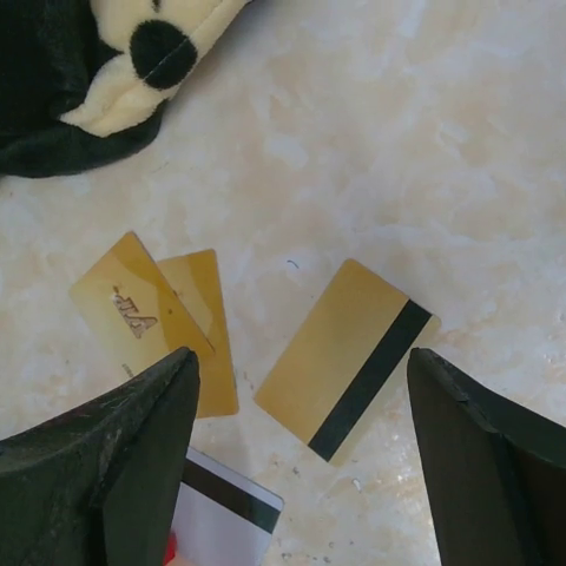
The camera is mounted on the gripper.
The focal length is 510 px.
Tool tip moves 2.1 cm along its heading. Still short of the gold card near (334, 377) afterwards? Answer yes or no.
yes
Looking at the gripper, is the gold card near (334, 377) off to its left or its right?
right
